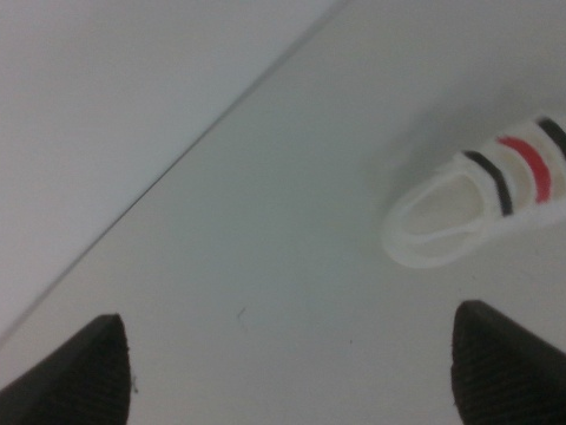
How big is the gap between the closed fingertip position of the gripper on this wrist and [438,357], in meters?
0.21

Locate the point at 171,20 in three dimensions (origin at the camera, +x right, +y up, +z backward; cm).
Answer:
(-6.1, 10.6, -29.6)

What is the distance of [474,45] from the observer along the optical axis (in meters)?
0.33

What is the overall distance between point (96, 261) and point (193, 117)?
13.4cm

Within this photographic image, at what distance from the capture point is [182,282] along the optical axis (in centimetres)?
37.0

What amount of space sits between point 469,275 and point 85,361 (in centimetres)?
25.1

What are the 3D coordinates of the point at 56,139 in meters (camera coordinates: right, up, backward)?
(-0.129, 0.041, -0.304)

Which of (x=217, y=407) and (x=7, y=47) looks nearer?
(x=7, y=47)

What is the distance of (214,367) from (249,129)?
0.16 metres

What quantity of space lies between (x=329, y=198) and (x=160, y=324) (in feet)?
0.48

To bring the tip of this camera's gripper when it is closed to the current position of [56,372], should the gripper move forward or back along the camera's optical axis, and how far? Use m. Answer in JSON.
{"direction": "back", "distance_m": 0.030}

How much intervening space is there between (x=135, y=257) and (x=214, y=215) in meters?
0.07

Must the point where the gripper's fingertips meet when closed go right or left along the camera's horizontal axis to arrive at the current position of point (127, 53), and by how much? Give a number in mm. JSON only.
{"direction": "left", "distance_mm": 89}

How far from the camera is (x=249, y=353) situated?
34.3 centimetres

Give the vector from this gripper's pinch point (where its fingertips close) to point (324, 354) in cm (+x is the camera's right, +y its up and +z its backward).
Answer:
(2.2, -5.7, -20.6)

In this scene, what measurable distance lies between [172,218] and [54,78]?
0.14 metres

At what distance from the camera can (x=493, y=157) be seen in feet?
0.89

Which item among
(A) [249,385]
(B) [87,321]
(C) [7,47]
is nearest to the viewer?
(C) [7,47]

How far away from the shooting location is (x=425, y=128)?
0.33 meters

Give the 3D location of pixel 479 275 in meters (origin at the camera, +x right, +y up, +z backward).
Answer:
(0.110, -0.035, -0.300)

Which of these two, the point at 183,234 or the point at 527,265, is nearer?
the point at 527,265

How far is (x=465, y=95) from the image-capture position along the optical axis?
1.051 ft

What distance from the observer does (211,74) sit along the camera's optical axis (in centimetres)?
34.9

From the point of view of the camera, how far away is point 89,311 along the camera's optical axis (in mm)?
396

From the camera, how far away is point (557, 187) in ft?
0.89

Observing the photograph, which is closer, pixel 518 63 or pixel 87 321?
pixel 518 63

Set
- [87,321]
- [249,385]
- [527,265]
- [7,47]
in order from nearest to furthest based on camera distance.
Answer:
1. [7,47]
2. [527,265]
3. [249,385]
4. [87,321]
